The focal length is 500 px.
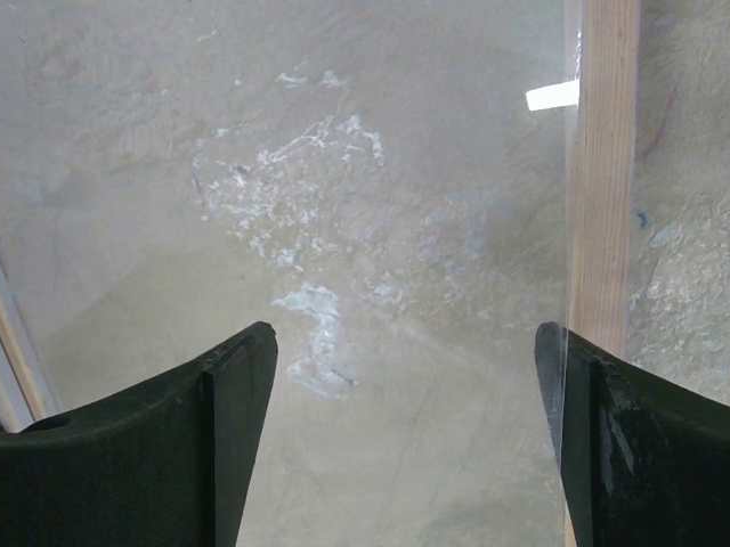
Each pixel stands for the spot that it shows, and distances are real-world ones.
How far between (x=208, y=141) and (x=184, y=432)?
15.6 cm

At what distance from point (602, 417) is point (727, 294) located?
4.42 inches

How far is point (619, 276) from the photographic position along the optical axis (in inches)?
6.53

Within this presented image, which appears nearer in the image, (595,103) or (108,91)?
(595,103)

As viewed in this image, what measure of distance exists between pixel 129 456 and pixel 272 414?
190 mm

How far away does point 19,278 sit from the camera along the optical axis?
287 mm

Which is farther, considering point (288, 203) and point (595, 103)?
point (288, 203)

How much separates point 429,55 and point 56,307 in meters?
0.240

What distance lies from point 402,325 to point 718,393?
0.423 feet

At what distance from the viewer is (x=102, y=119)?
0.764ft

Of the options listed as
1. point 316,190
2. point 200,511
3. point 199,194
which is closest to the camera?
point 200,511

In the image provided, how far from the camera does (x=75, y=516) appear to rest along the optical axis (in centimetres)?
6.5

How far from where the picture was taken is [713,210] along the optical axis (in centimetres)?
16.0

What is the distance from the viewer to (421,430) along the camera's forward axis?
23.2 cm

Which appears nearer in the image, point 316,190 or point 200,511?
point 200,511

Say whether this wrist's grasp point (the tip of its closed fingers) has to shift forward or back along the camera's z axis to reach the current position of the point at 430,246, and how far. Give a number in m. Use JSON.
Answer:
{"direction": "forward", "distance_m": 0.051}

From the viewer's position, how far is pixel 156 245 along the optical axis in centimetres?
24.7

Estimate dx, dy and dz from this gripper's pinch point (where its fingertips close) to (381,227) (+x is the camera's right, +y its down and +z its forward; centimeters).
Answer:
(-0.5, -3.7, 5.5)

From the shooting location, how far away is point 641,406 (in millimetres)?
79

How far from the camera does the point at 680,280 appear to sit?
0.560 ft

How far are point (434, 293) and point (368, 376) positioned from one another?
0.179ft

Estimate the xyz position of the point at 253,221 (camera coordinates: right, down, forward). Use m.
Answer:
(-0.048, -0.023, 0.224)

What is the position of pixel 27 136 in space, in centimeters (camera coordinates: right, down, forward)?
(-16.0, -6.5, 25.0)

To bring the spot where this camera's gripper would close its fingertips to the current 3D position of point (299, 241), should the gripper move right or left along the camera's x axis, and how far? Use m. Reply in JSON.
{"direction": "left", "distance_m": 0.040}

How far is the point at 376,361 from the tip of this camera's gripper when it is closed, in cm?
8.2

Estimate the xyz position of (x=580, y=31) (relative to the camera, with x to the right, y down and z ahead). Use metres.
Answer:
(0.067, -0.075, 0.148)

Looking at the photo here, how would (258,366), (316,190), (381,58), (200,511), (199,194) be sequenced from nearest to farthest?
(200,511) < (258,366) < (381,58) < (316,190) < (199,194)
